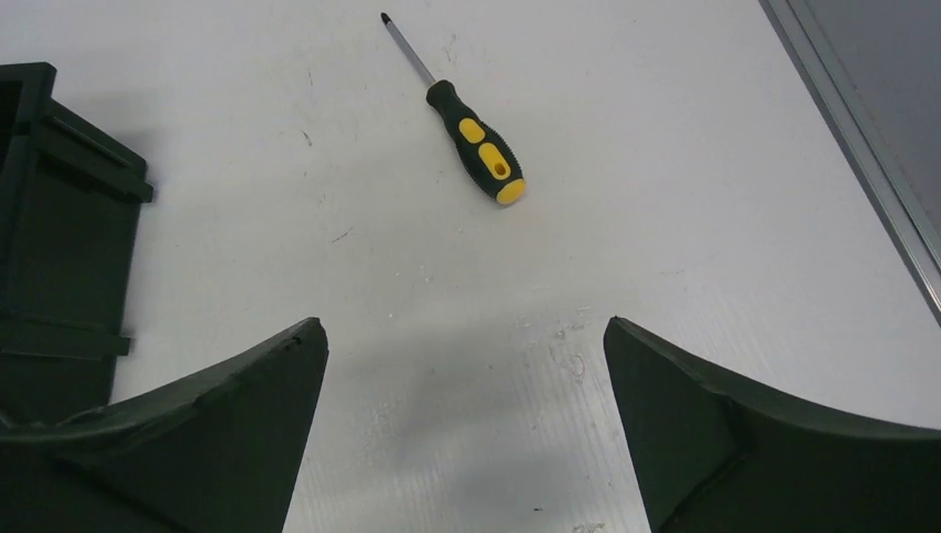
Which answer, right or left, is the true side of the gripper where the metal frame rail at pixel 877,146 sits in the camera view?
Right

If the photo is rotated 180 degrees, on which side of the metal frame rail at pixel 877,146 does the screwdriver at pixel 475,143 appear, right or left?
Right

